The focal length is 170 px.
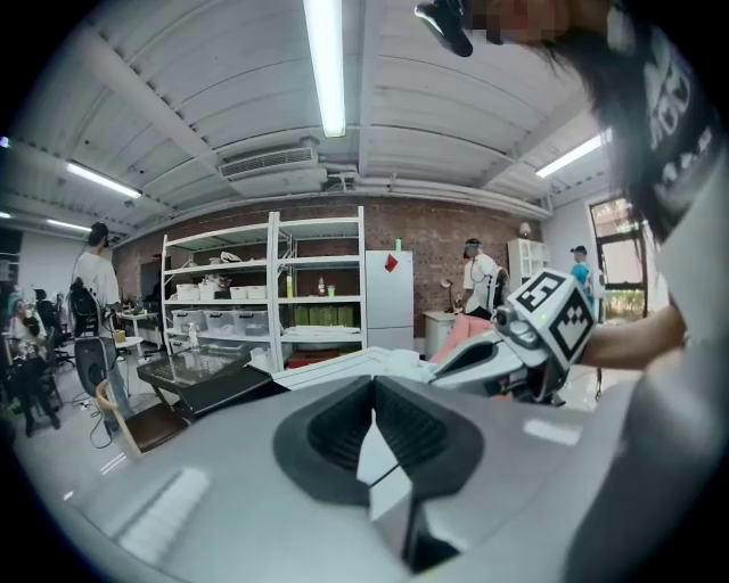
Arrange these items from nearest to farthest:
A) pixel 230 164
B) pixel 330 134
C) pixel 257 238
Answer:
1. pixel 330 134
2. pixel 230 164
3. pixel 257 238

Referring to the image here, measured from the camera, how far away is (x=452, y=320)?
1.981 metres

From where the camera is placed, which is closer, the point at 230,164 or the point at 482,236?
the point at 230,164

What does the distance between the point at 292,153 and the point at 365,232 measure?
55.25 inches

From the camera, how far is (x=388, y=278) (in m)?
1.835

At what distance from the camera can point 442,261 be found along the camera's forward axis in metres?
2.508

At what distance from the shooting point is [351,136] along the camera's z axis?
5.292 ft

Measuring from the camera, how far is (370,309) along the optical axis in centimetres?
183.6

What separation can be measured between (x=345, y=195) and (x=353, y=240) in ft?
2.395

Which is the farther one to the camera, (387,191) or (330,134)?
(387,191)

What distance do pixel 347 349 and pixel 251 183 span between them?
258.2 cm

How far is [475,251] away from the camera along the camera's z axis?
69.00 inches

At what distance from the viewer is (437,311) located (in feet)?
8.188

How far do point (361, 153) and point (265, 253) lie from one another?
1899mm

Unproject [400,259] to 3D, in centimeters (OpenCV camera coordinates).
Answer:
(35.8, -35.0, 183.7)

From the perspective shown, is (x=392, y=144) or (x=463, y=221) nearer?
(x=392, y=144)

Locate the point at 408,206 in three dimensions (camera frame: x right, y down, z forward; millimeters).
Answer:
(631, -1310, 2467)

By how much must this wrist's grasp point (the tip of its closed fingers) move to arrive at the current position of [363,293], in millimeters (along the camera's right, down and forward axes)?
(-45, -31, 1652)

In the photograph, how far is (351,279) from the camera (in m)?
2.384

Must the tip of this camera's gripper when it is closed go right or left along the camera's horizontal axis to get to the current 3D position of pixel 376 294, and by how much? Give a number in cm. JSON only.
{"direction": "right", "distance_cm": 8.8}

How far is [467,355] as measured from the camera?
0.191 m

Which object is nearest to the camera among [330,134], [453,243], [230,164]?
[330,134]

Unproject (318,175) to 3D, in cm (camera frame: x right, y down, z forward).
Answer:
(-62.9, -147.7, 191.5)

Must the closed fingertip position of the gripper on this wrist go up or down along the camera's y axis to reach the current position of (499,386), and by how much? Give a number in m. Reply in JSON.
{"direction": "down", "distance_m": 0.047}

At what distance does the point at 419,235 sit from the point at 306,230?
5.317 ft

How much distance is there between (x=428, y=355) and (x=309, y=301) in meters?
1.773

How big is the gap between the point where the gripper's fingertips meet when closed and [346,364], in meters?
0.690
